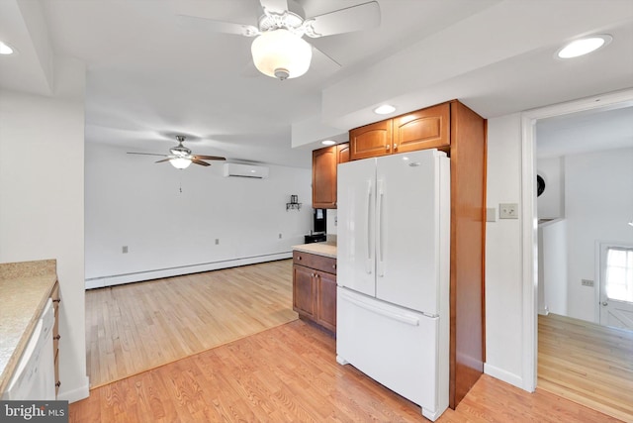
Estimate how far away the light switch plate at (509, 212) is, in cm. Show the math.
Opposite edges: (498, 211), (518, 211)
True span ≈ 15.2 cm
Span in the image = 518 - 498 = 20 px
Focal length ≈ 260 px
Depth = focal length · true span / span in the image = 260 · 15.2 / 20 = 197.6 cm
